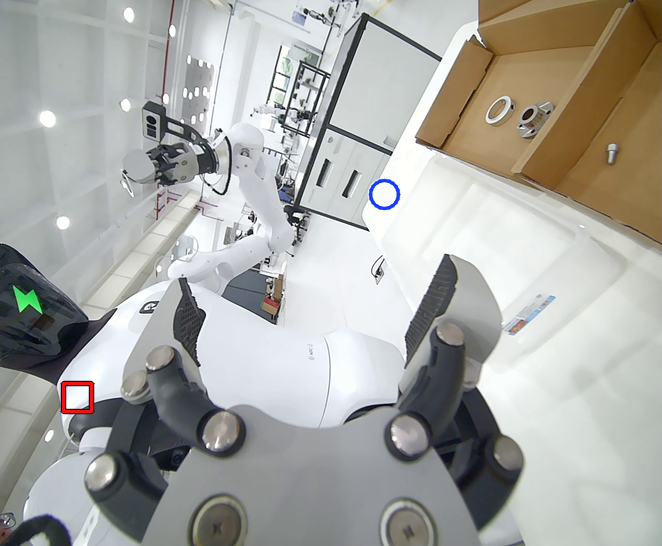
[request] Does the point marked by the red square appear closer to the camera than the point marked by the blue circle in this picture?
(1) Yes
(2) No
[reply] 1
